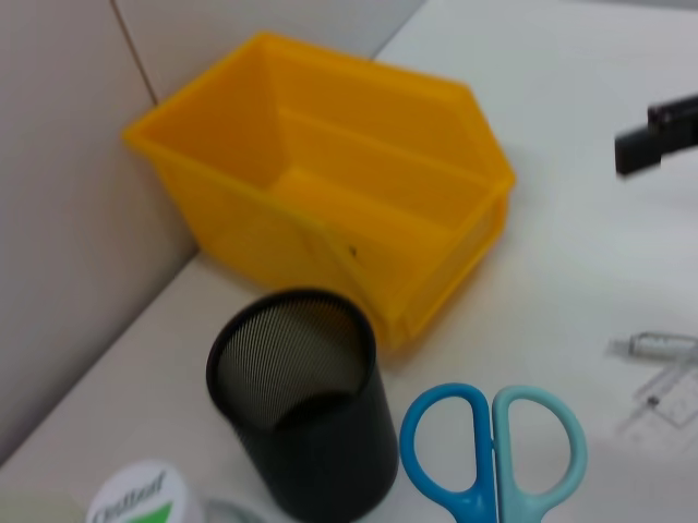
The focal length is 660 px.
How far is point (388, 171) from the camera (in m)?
0.50
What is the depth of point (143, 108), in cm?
46.2
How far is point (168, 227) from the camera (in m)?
0.51
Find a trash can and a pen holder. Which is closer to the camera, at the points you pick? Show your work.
Trash can: pixel (328, 208), depth ≈ 54.3 cm
Pen holder: pixel (300, 398), depth ≈ 40.7 cm
Compare the depths: 40.7 < 54.3
Answer: pen holder
